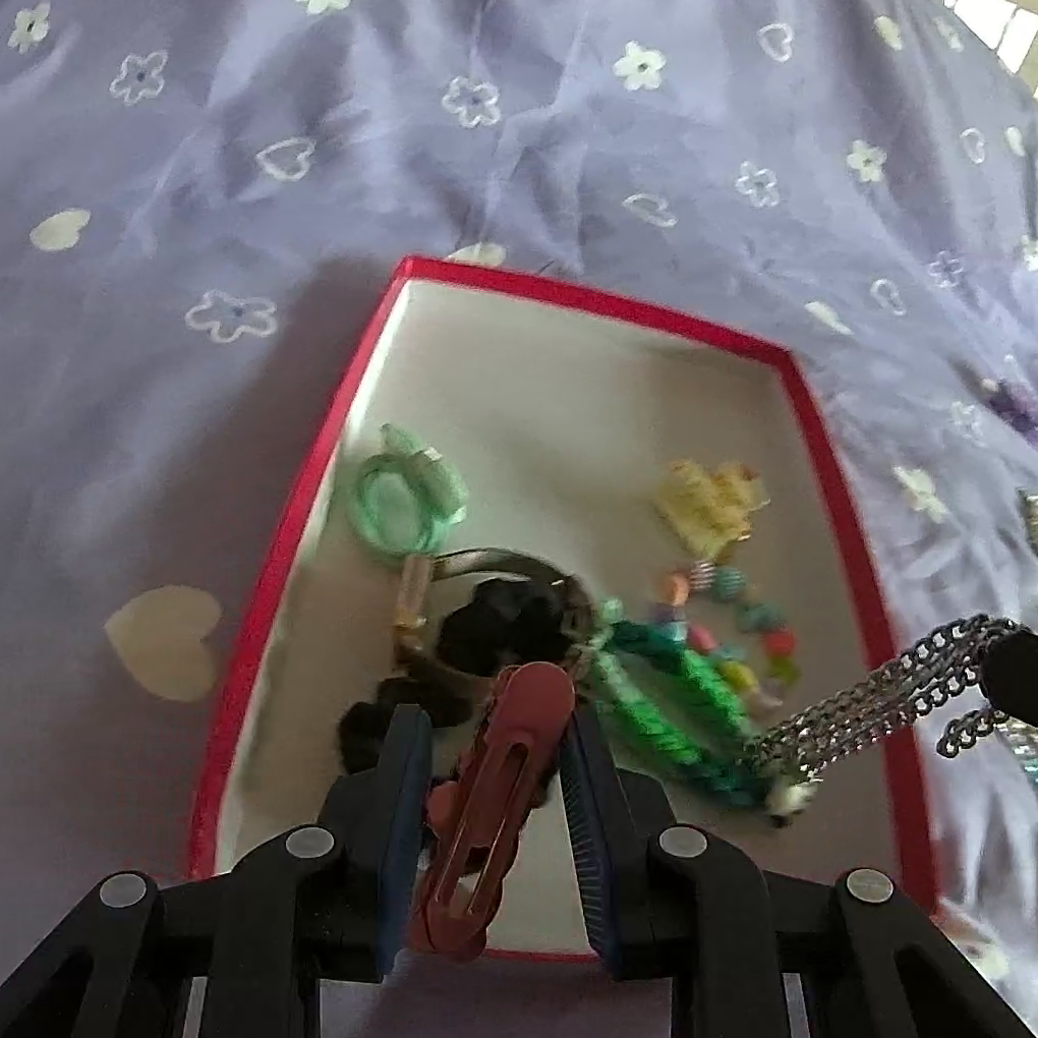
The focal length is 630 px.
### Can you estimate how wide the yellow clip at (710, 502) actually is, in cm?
That'd be about 4.0 centimetres.

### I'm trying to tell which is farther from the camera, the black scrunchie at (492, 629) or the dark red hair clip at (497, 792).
That's the black scrunchie.

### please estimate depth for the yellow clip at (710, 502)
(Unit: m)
It's roughly 0.223 metres from the lens.

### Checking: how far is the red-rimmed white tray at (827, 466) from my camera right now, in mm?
Depth: 255 millimetres.

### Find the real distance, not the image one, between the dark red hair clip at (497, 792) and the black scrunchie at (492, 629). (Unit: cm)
Straight line: 7.4 centimetres.

